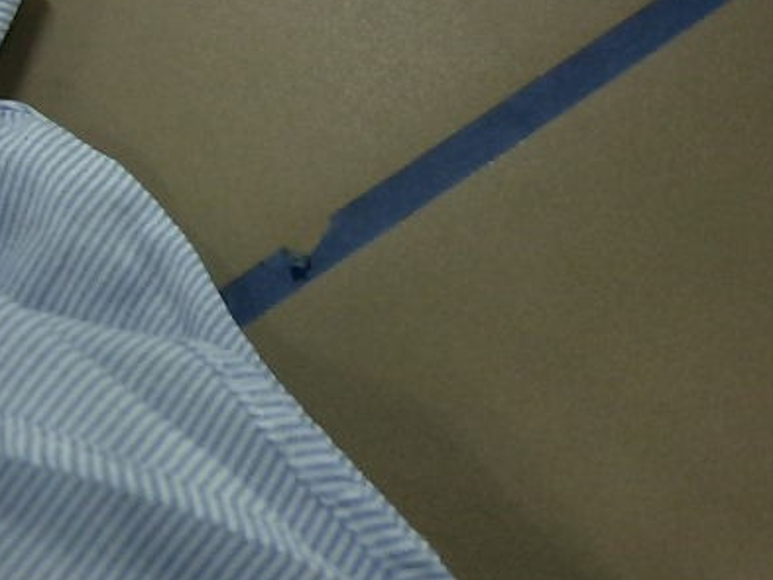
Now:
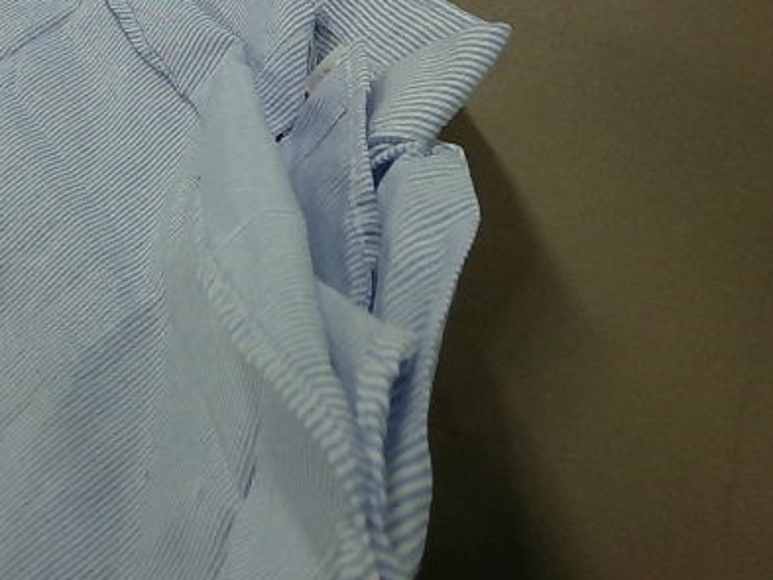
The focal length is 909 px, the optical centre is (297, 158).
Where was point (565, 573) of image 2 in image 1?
out of view
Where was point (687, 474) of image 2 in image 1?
out of view
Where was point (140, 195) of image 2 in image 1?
out of view
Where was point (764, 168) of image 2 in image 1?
out of view
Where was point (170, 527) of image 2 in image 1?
out of view
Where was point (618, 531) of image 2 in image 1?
out of view
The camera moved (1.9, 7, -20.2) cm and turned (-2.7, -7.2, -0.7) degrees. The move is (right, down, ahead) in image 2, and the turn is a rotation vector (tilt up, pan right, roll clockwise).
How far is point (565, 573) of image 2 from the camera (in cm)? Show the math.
Match in image 1: out of view, so can't triangulate
Estimated depth ≈ 28.8 cm
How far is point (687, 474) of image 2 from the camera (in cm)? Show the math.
Match in image 1: out of view, so can't triangulate
Estimated depth ≈ 28.9 cm
